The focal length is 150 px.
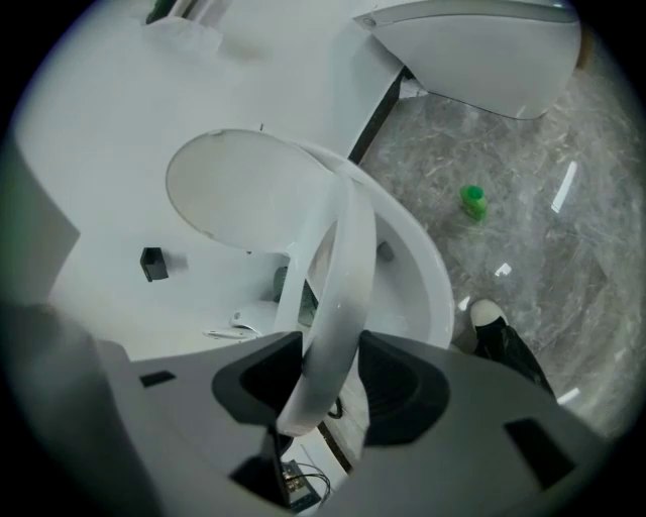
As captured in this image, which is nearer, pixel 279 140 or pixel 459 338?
pixel 279 140

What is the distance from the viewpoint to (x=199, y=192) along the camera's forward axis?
1.050 ft

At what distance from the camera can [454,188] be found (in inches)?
17.88

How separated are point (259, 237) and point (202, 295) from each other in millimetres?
1015

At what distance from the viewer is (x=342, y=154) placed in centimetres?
74.0

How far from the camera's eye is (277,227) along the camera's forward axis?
468 millimetres

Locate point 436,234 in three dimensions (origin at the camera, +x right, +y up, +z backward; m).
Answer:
(0.435, 0.090, -0.526)

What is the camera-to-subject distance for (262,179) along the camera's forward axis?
1.173 ft

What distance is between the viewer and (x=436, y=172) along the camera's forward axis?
50.1 cm

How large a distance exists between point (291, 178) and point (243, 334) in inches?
38.49

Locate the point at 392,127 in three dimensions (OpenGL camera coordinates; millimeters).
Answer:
(348, 694, -629)

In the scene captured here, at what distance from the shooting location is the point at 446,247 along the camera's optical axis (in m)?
0.497

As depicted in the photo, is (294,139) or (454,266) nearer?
(294,139)

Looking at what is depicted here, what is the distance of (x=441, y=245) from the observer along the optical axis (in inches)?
20.14

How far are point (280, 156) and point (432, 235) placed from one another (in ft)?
1.975

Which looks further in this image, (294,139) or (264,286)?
(264,286)

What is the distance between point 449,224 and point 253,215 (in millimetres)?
691
